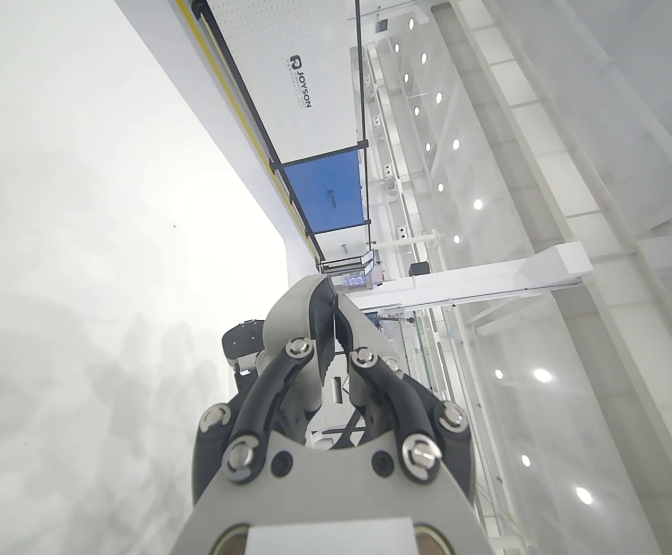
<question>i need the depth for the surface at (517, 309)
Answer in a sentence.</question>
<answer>The surface at (517, 309) lies at roughly 3.92 meters from the camera.</answer>
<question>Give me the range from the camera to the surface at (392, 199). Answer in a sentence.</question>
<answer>The z-distance from the camera to the surface at (392, 199) is 5.30 meters.</answer>
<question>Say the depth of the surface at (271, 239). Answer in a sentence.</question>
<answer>In this image, the depth of the surface at (271, 239) is roughly 0.65 meters.</answer>
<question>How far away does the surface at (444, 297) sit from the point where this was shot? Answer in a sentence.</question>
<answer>The surface at (444, 297) appears at a camera distance of 3.70 meters.</answer>
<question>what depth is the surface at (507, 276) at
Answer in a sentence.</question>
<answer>Seen from the camera, the surface at (507, 276) lies at a depth of 3.50 meters.</answer>
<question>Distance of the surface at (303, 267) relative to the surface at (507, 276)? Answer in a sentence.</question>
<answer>The estimated distance from the surface at (303, 267) to the surface at (507, 276) is 2.97 meters.</answer>
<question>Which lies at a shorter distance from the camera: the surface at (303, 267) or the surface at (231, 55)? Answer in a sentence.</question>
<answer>Comparing the surface at (303, 267) with the surface at (231, 55), the nearer to the camera is the surface at (231, 55).</answer>
